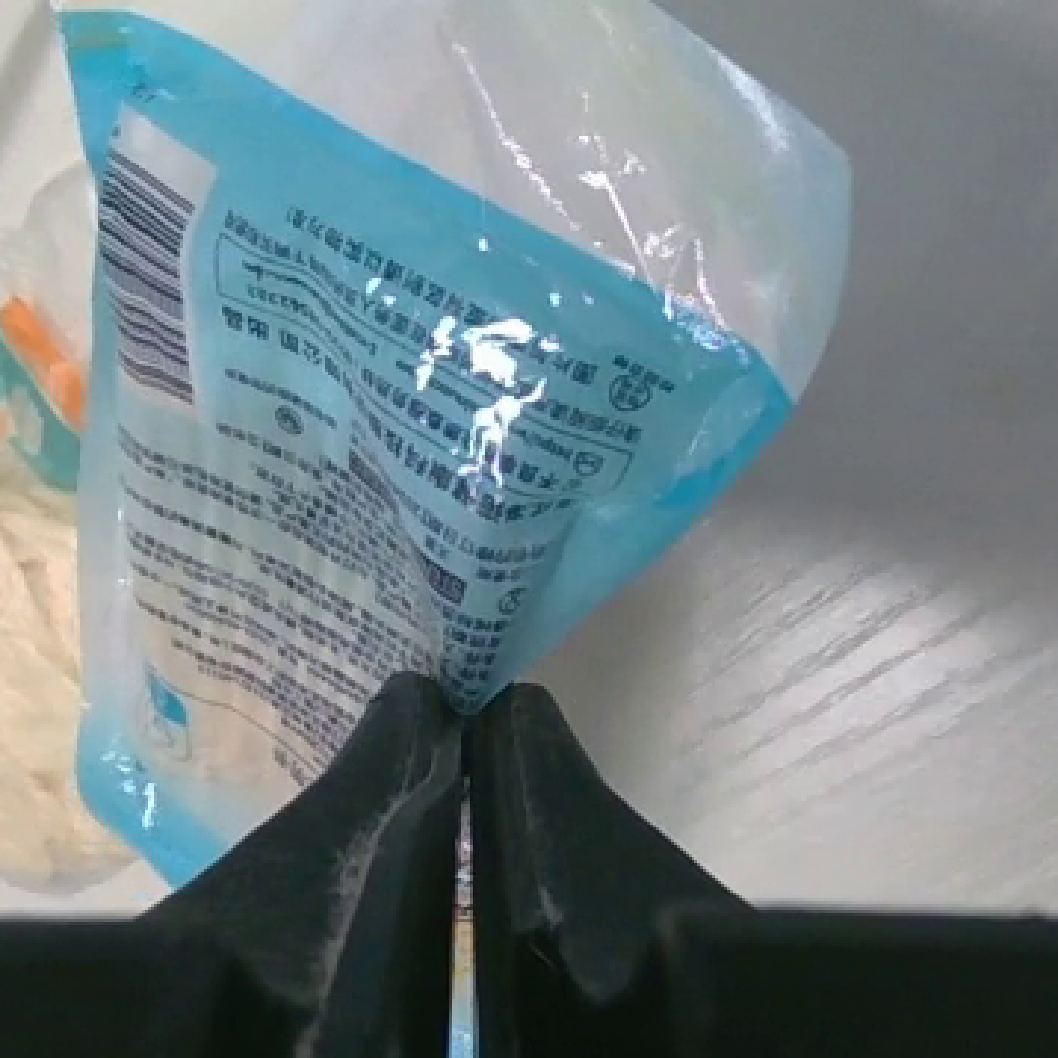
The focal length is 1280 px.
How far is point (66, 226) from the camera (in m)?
0.191
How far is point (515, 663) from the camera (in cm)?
13.1
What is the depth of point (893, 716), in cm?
16.8
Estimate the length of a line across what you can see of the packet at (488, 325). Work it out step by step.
True span ≈ 8.4 cm
Edges: (94, 365), (837, 290)
Span in pixels = √((837 - 94)² + (365 - 290)²) = 747 px
